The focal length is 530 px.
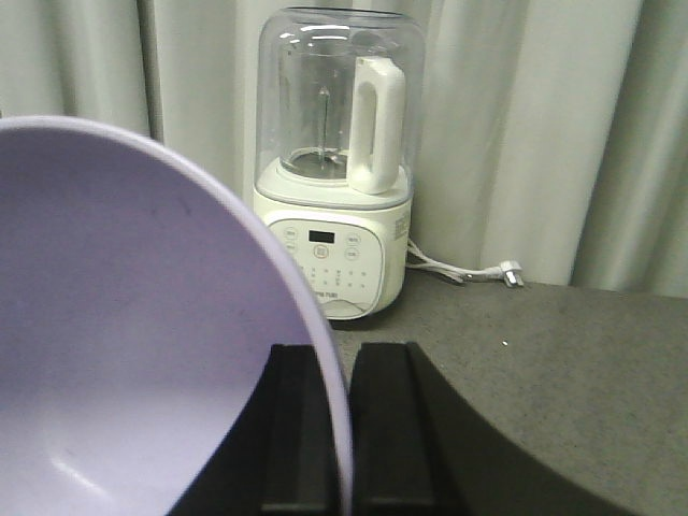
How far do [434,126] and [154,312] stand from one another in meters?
0.634

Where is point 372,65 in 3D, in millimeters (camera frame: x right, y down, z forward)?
(29, -189, 575)

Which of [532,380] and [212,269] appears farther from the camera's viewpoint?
[532,380]

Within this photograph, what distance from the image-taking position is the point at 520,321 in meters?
0.713

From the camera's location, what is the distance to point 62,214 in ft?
0.468

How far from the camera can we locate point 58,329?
16.2 centimetres

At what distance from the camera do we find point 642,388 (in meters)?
0.608

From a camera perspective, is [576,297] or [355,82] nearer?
[355,82]

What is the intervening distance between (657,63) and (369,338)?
0.505 metres

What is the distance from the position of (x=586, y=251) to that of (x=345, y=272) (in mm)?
401

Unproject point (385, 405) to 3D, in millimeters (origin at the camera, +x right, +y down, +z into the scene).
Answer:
(7, 30, 97)

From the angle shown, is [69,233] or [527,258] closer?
[69,233]

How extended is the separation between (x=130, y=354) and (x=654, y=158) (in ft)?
2.473

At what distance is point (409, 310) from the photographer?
2.376ft

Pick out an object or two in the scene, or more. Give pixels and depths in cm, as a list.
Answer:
- bowl (129, 324): 16.3 cm

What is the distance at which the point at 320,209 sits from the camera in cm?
61.3

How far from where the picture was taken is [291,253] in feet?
2.060

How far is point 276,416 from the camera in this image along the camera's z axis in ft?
0.295
